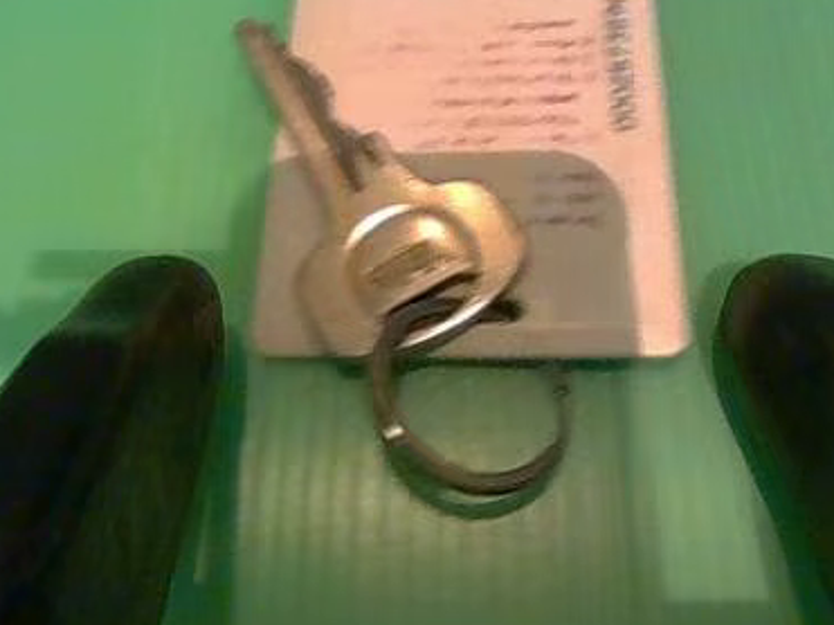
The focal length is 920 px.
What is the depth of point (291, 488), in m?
0.102
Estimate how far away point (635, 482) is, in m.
0.099
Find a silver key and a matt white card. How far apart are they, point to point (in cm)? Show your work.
Silver key: at (405, 237), depth ≈ 10.4 cm
Matt white card: at (477, 10), depth ≈ 12.2 cm
Difference across the image ≈ 3.1 cm
Depth difference = 12.2 - 10.4 = 1.8 cm
Total distance = √(difference across the image² + depth difference²) = √(3.1² + 1.8²) = 3.6 cm
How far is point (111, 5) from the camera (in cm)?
13.2
